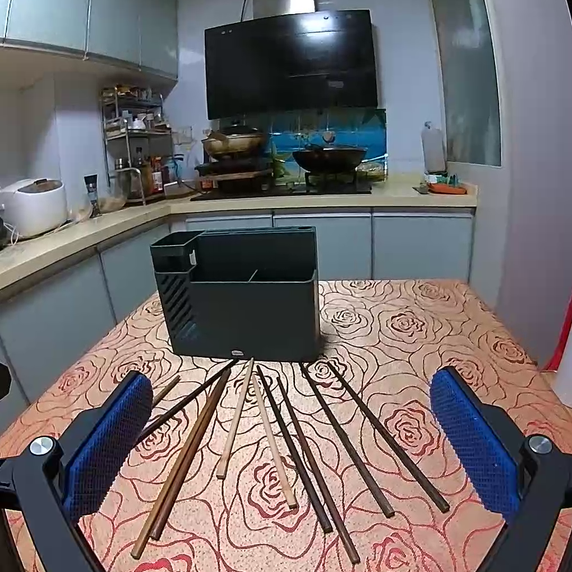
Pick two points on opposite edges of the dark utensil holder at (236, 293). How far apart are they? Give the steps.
True size ≈ 17.0 cm
Edge pixels: (233, 230), (238, 357)
Size in the image = √((238 - 233)² + (357 - 230)²) = 127 px
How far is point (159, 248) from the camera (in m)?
0.42
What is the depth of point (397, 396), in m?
0.36
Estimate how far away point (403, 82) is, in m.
1.47
